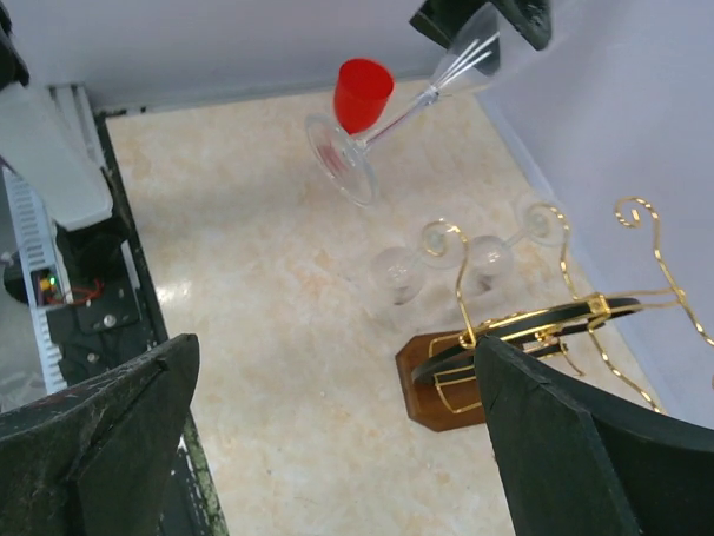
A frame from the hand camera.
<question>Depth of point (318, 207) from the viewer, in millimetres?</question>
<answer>Depth: 745 millimetres.</answer>
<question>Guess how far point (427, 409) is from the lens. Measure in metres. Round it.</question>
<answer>0.63 metres, roughly.</answer>
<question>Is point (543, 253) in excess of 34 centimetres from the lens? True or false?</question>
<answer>true</answer>
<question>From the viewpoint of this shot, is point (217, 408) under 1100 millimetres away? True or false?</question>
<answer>true</answer>
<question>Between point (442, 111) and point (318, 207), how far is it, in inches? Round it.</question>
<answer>Straight line: 14 inches.</answer>
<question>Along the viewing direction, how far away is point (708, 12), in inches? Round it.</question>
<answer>Approximately 24 inches.</answer>
